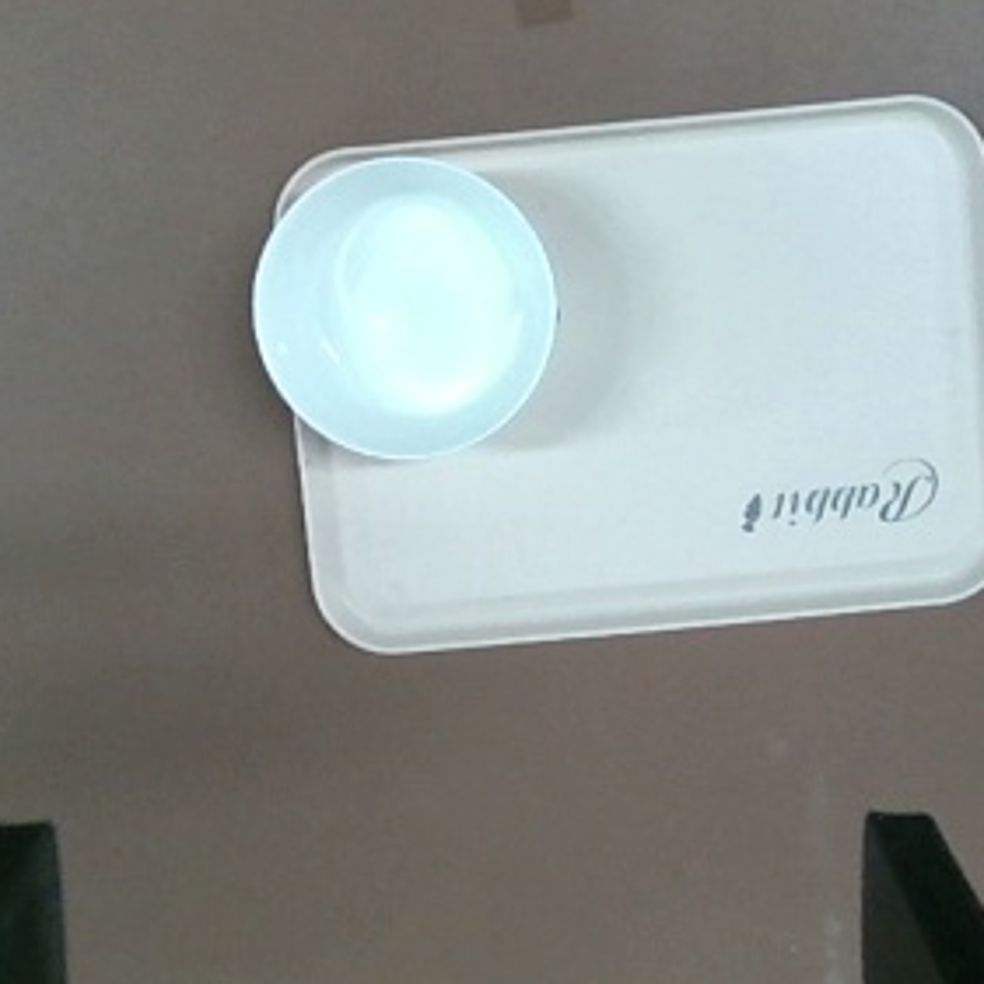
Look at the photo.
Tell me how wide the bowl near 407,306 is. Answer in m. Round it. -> 0.12 metres
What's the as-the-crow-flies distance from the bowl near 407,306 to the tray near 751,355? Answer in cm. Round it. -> 15 centimetres
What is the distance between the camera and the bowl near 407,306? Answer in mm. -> 573 millimetres
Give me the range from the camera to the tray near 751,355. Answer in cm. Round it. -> 59 centimetres
